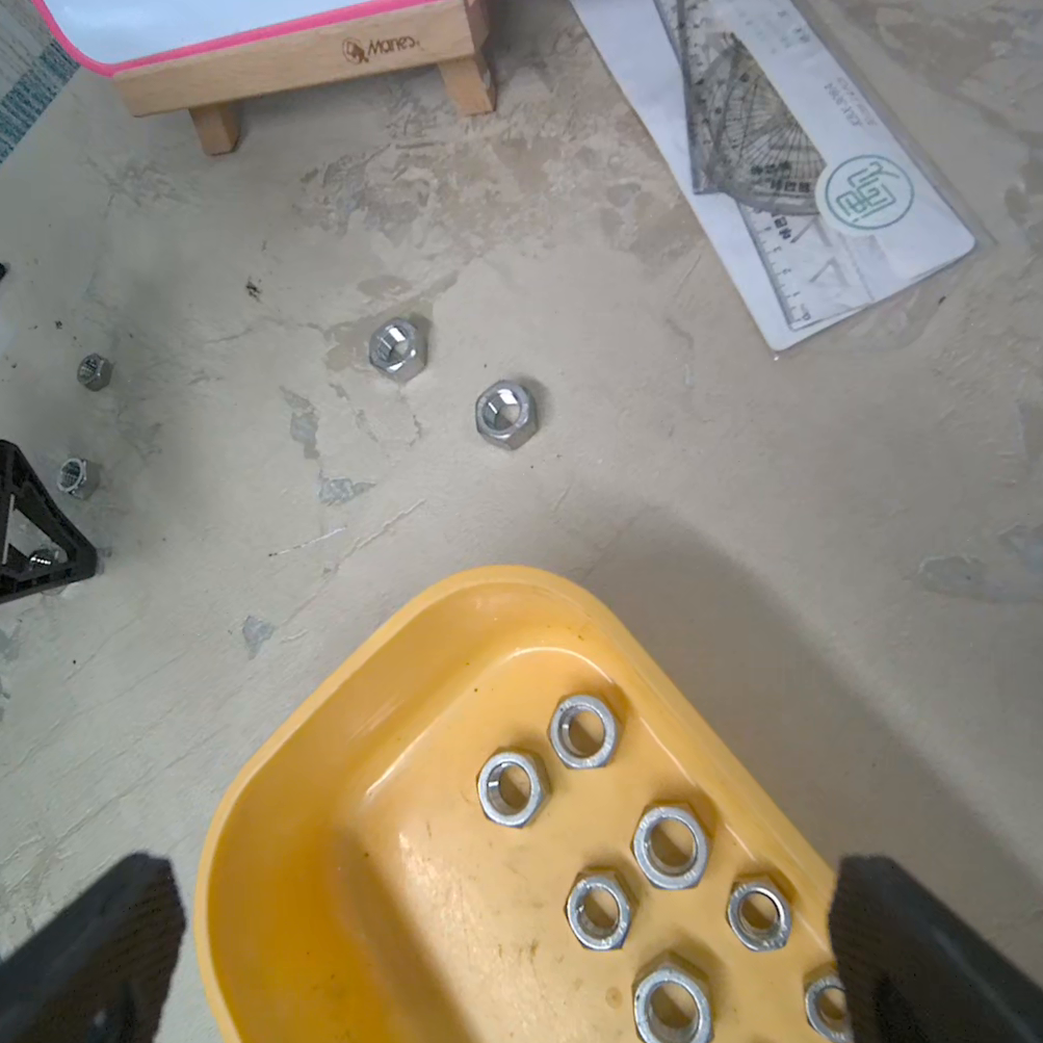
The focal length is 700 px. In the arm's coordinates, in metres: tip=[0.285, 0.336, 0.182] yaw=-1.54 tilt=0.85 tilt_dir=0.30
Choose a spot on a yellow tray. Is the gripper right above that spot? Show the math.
Yellow tray: at (408, 992)
Where the gripper would land: (636, 828)
Gap right in the image ≈ -0.086 m
Gap up in the image ≈ -0.055 m
Image right, in the arm's axes = (cos(yaw), sin(yaw)) = (cos(-1.54), sin(-1.54)) = (0.031, -1.000)
Image up, in the arm's axes = (-sin(yaw), cos(yaw)) = (1.000, 0.031)
Move = gap right * image right + gap up * image up = -0.086 * (0.031, -1.000) + (-0.055) * (1.000, 0.031) = (-0.058, 0.084) m
Goal = tip + move = (0.285, 0.336) + (-0.058, 0.084) = (0.227, 0.420) m
Length of the move = sqrt((-0.058)^2 + 0.084^2) = 0.102 m
Lined up (within 0.02 m)? 0.102 >= 0.02, so no
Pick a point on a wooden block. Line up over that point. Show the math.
Wooden block: at (422, 34)
Where the gripper would land: (636, 828)
Gap right in the image ≈ -0.072 m
Gap up in the image ≈ 0.299 m
Image right, in the arm's axes = (cos(yaw), sin(yaw)) = (cos(-1.54), sin(-1.54)) = (0.031, -1.000)
Image up, in the arm's axes = (-sin(yaw), cos(yaw)) = (1.000, 0.031)
Move = gap right * image right + gap up * image up = -0.072 * (0.031, -1.000) + 0.299 * (1.000, 0.031) = (0.297, 0.081) m
Goal = tip + move = (0.285, 0.336) + (0.297, 0.081) = (0.582, 0.417) m
Length of the move = sqrt(0.297^2 + 0.081^2) = 0.308 m
Lined up before the move (within 0.02 m)? 0.308 >= 0.02, so no
